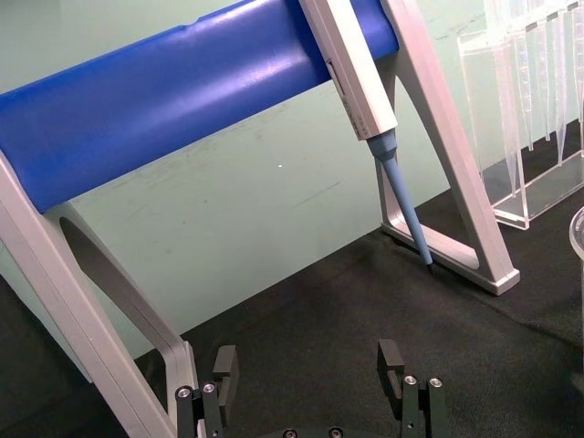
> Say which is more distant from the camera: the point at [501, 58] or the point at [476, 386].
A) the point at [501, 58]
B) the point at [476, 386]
A) the point at [501, 58]
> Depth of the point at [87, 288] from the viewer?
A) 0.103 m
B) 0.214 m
B) 0.214 m
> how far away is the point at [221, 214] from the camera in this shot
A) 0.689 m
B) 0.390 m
A) 0.689 m
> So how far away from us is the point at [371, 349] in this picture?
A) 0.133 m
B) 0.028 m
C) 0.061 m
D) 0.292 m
D) 0.292 m
